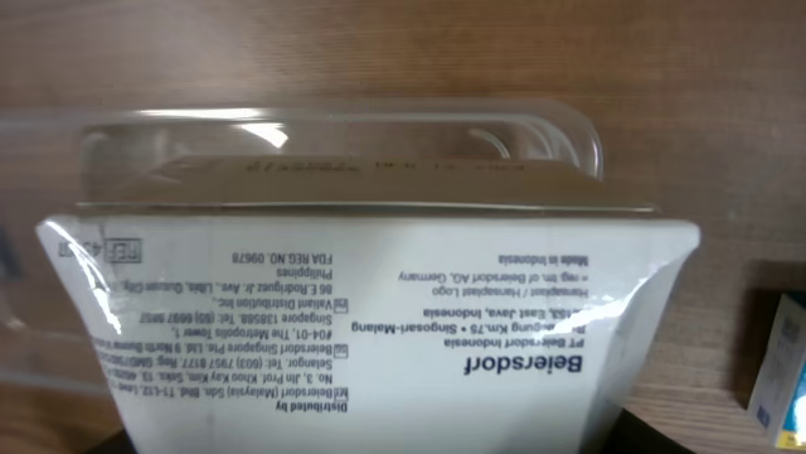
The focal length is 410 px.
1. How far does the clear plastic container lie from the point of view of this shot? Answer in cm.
28.1 centimetres
